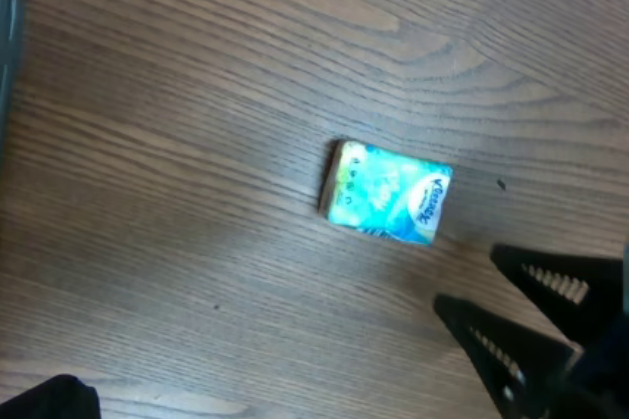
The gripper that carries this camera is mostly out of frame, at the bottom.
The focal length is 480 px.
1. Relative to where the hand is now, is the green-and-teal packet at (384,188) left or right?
right
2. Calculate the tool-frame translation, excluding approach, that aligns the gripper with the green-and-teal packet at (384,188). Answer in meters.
right: 0.040 meters, then down: 0.032 meters
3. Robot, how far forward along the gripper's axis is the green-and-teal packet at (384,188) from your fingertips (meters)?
~0.210 meters
